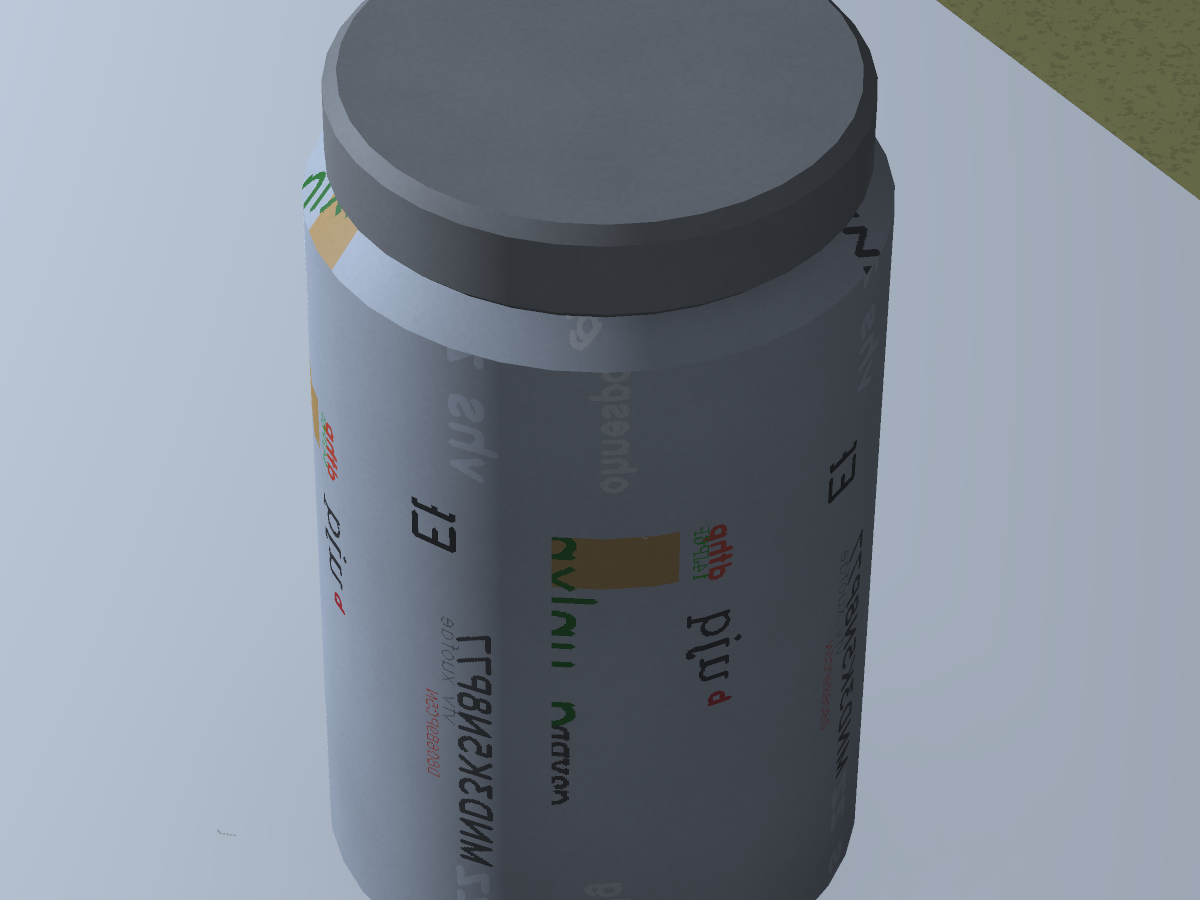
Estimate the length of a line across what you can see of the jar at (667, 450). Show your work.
True span ≈ 7.9 cm
Endpoints: (314, 450), (878, 450)
Span in the image = 878 - 314 = 564 px
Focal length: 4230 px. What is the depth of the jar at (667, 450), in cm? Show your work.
Depth = focal length · true span / span in the image = 4230 · 7.9 / 564 = 59.2 cm
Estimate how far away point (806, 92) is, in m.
0.562
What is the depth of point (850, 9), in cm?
83.2
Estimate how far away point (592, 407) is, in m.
0.552
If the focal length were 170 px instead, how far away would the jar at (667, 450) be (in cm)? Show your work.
Depth = focal length · true span / span in the image = 170 · 7.9 / 564 = 2.4 cm
